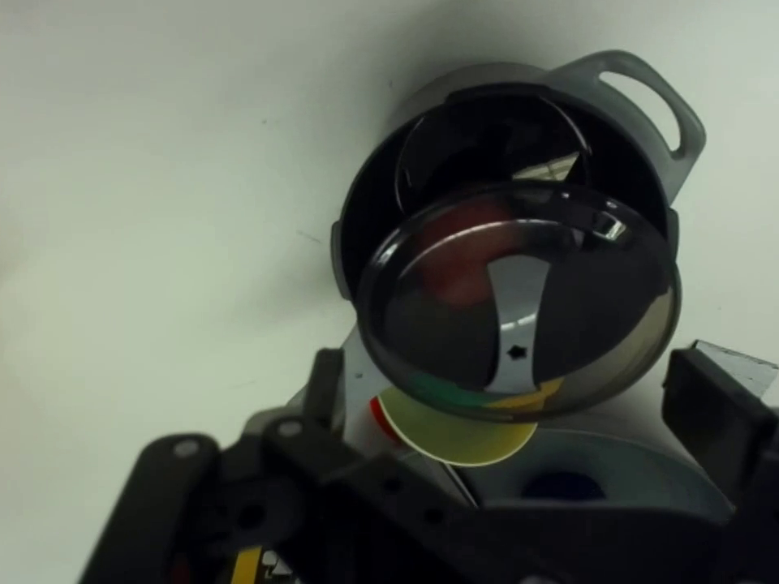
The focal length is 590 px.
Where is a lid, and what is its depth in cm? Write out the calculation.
Position in the image: (518, 298)
Edge pixels: (364, 341), (673, 262)
Apparent size = sqrt((673 - 364)^2 + (341 - 262)^2) = 319 px
Real size ≈ 10.8 cm
Depth = focal length * real size / apparent size = 590 * 10.8 / 319 = 20.0 cm
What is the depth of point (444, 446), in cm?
27.2
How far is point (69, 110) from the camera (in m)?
0.278
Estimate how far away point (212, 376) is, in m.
0.361
